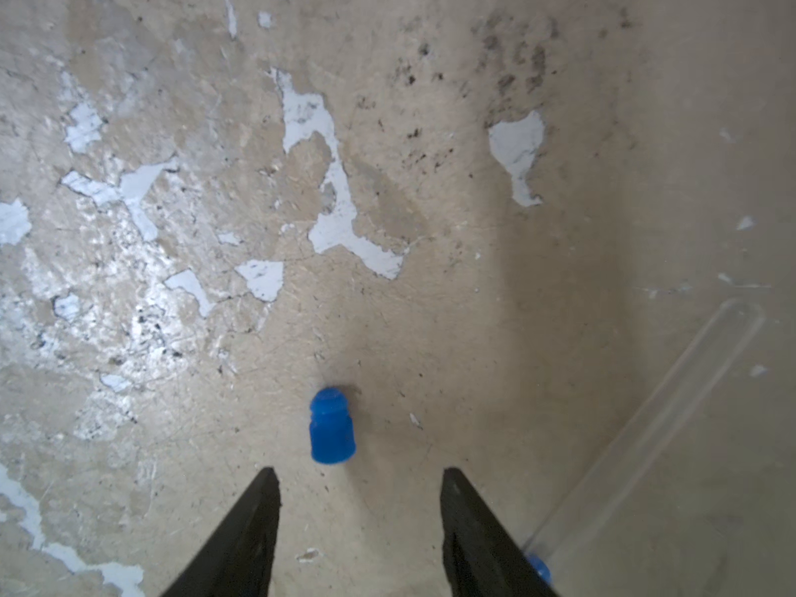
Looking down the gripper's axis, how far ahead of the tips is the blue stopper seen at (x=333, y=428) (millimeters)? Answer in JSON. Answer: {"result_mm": 21}
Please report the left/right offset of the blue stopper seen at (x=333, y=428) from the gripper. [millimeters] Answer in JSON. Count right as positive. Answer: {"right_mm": -10}
